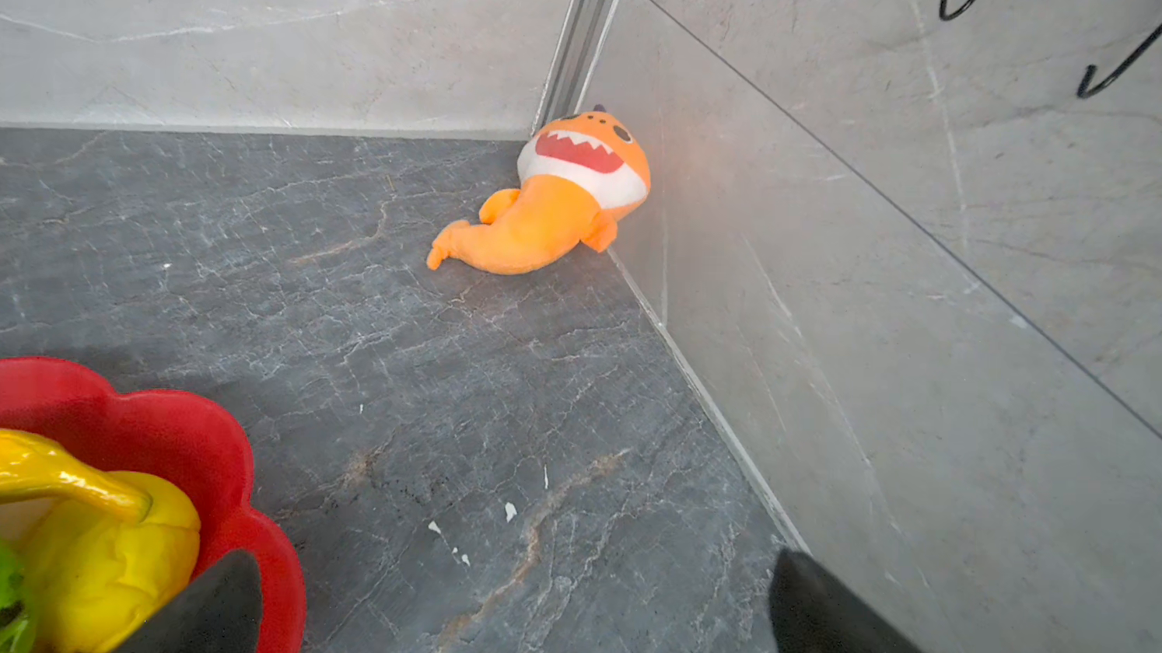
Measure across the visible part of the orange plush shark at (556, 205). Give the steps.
Physical size ≈ 17.5 cm
Opposite edges: (492, 273), (629, 130)
Size in the image = √((629 − 492)² + (273 − 130)²) = 198 px
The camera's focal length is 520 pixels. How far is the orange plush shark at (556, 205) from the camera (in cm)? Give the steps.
Distance = focal length × physical size / size in the image = 520 × 17.5 / 198 = 46.0 cm
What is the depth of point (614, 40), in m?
0.558
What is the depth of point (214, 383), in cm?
32.8
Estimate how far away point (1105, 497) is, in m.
0.271
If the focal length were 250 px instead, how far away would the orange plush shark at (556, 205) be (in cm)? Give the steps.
Distance = focal length × physical size / size in the image = 250 × 17.5 / 198 = 22.1 cm
